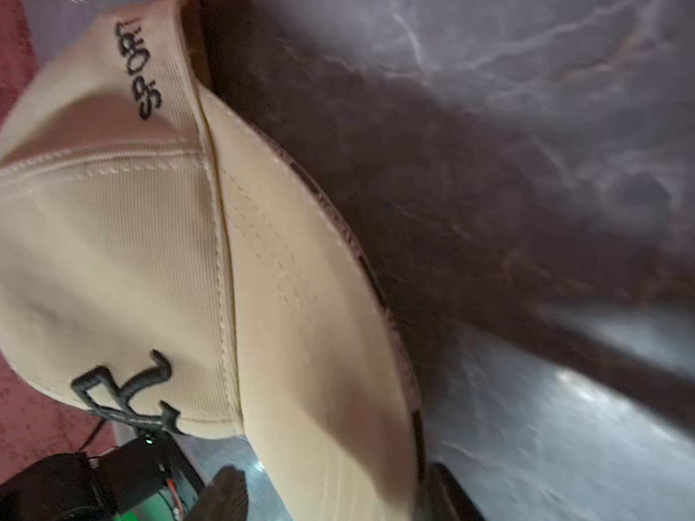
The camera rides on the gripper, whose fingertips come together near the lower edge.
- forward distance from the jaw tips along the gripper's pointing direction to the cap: 72 millimetres
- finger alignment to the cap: left: 62 millimetres, then up: 19 millimetres
